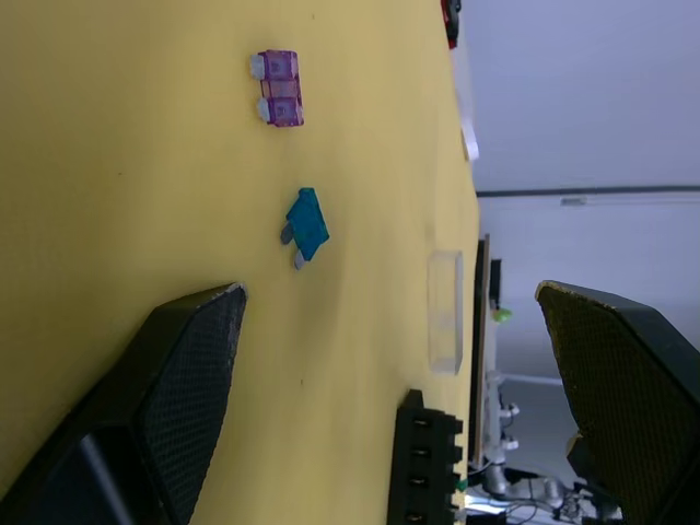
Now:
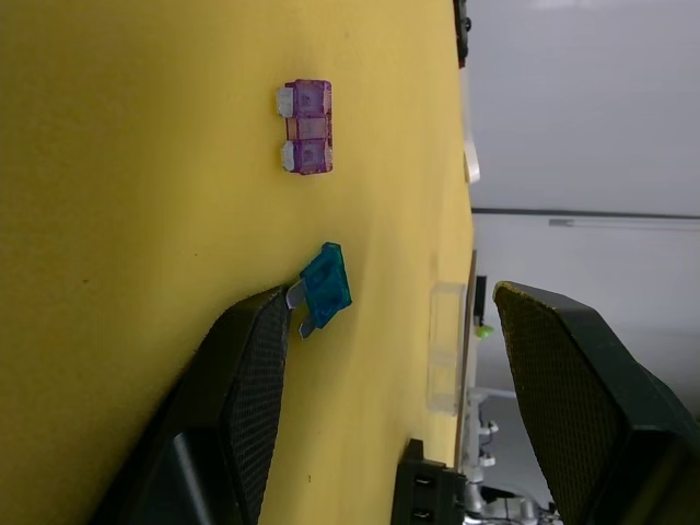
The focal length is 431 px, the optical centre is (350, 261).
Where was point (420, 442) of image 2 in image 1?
[419, 391]
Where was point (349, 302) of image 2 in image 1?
[327, 236]
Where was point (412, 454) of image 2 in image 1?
[412, 402]
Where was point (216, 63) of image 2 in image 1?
[197, 35]
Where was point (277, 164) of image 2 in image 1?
[255, 116]
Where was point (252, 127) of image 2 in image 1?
[230, 85]
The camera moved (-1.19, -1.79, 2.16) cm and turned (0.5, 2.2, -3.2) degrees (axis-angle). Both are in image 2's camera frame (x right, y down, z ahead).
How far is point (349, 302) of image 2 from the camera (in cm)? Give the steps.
In image 1: (327, 236)
Lens distortion: small
With the camera's turn undone = (327, 236) rotated by (-0.5, -2.2, 3.2) degrees = (312, 238)
Disparity in y = 238 - 302 = -64 px
Pixels from centre = 238 - 261 = -23 px
Depth = (focal length * move down - pixels from centre * move ahead) / disparity = (431 * (-1.79) - (-23) * 2.16) / (-64) = (-771.49 - (-49.68)) / (-64) = -721.81 / (-64) = 11.3 cm
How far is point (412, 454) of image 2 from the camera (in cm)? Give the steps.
In image 1: (412, 402)
Lens distortion: small
With the camera's turn undone = (412, 402) rotated by (-0.5, -2.2, 3.2) degrees = (387, 408)
Disparity in y = 408 - 454 = -46 px
Pixels from centre = 408 - 261 = 147 px
Depth = (focal length * move down - pixels from centre * move ahead) / disparity = (431 * (-1.79) - 147 * 2.16) / (-46) = (-771.49 - 317.52) / (-46) = -1089.01 / (-46) = 23.7 cm
